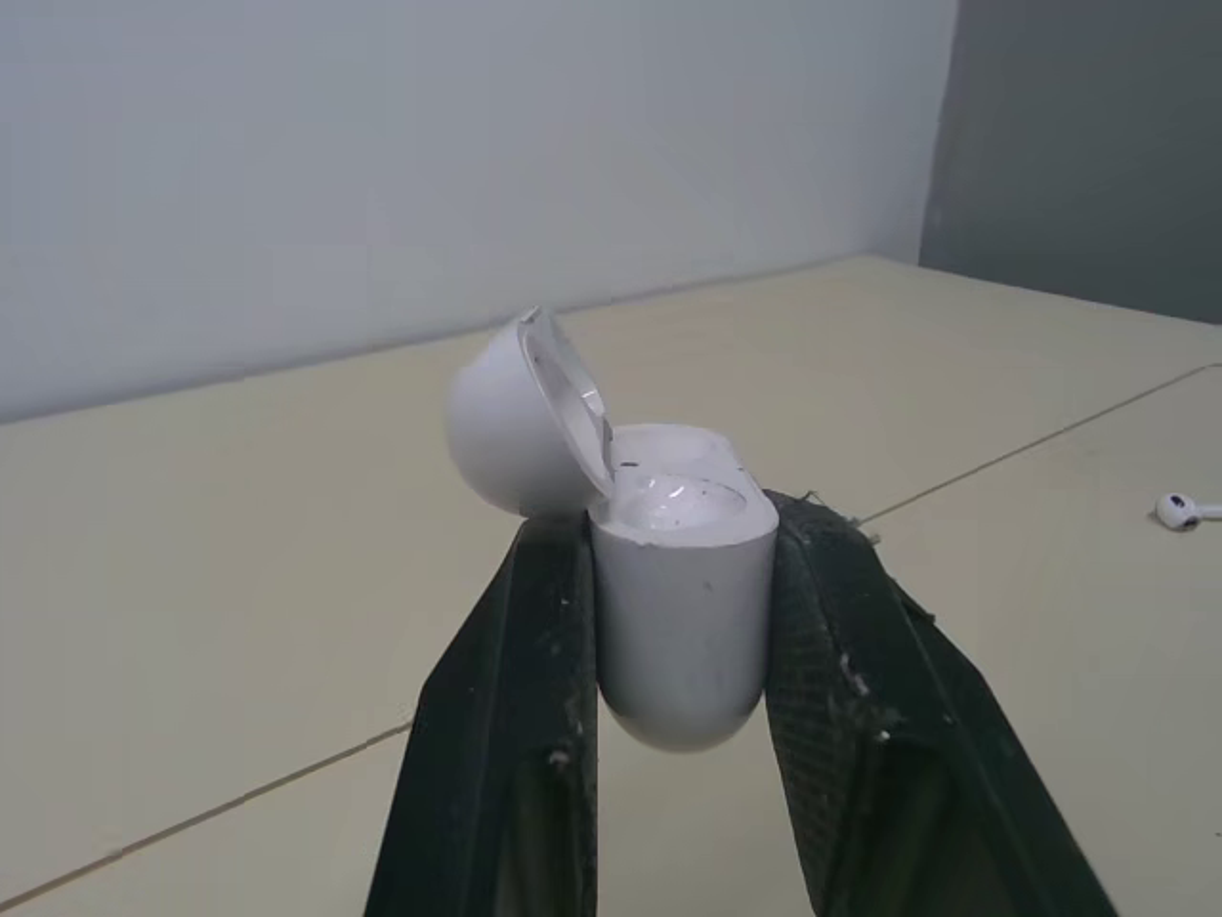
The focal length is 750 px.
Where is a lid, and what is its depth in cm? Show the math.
Pixel: (527, 430)
Endpoints: (483, 352), (578, 511)
Apparent span = √((578 − 483)² + (511 − 352)²) = 185 px
True span ≈ 2.0 cm
Depth = focal length × true span ÷ apparent span = 750 × 2.0 ÷ 185 = 8.1 cm
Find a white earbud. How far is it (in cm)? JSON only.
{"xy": [1177, 511], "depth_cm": 32.8}
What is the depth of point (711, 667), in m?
0.078
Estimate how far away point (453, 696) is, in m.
0.064
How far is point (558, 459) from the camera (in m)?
0.079
